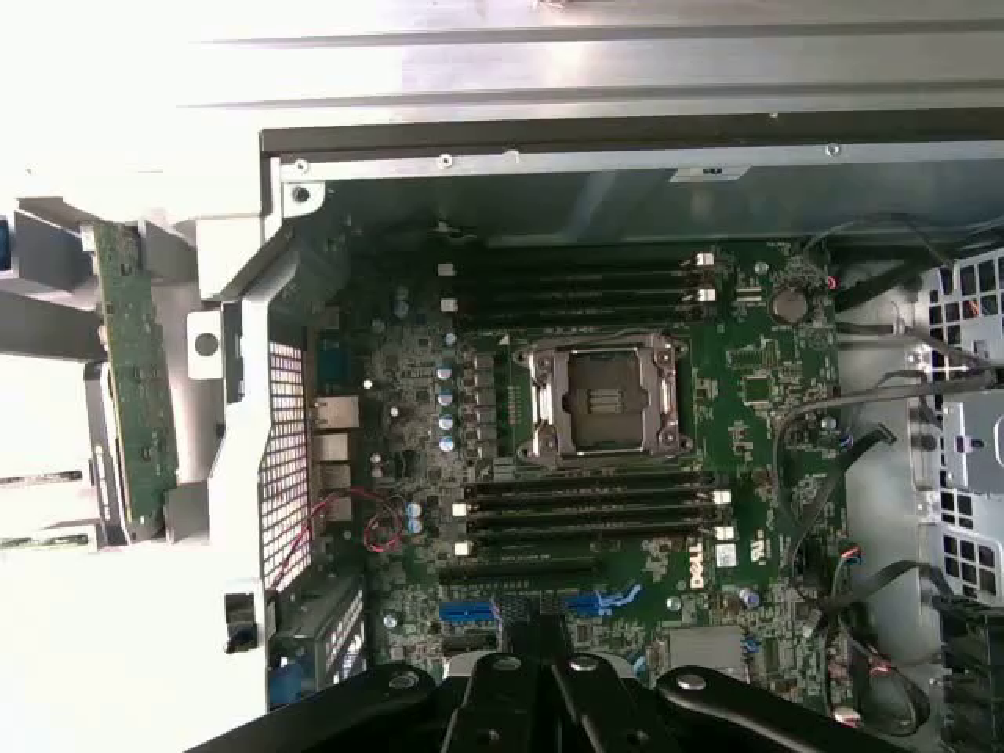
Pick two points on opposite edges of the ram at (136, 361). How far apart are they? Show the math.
Actual size ≈ 16.1 cm
Edge pixels: (121, 224), (156, 533)
Size in pixels = √((156 - 121)² + (533 - 224)²) = 311 px
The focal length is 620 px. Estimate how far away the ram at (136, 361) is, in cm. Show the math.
Distance = focal length · actual size / size in pixels = 620 · 16.1 / 311 = 32.1 cm
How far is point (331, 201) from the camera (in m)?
0.258
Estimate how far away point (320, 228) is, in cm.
25.8
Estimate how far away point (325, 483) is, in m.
0.338
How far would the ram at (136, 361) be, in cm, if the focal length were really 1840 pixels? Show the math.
Distance = focal length · actual size / size in pixels = 1840 · 16.1 / 311 = 95.3 cm
